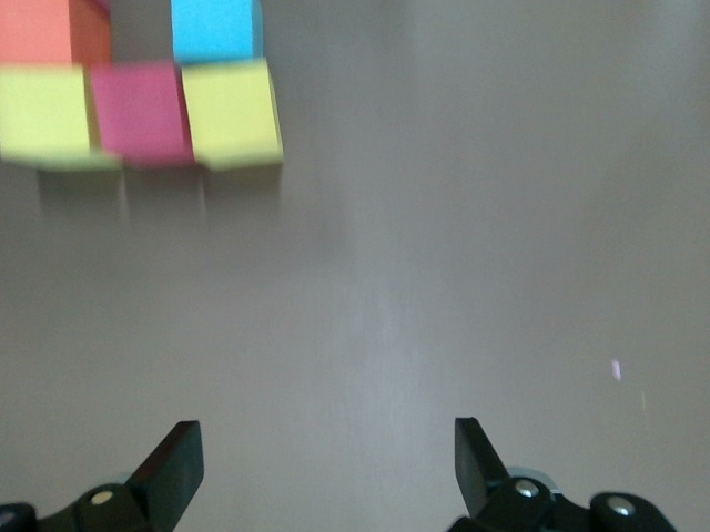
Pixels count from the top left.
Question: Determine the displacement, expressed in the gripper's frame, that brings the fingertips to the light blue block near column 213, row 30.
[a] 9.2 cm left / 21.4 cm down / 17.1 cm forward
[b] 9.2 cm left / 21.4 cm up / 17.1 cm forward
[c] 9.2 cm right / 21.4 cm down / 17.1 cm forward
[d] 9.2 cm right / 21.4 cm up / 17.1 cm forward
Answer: b

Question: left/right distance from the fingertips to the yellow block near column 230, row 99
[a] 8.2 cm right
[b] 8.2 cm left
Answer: b

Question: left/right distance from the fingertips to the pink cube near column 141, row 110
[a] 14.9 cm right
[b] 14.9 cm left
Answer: b

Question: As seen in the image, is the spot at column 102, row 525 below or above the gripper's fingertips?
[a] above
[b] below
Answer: b

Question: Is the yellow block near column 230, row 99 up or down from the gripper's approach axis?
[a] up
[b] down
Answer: a

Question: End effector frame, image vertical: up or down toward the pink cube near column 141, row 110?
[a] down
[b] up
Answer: b

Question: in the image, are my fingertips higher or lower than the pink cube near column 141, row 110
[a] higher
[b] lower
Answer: b

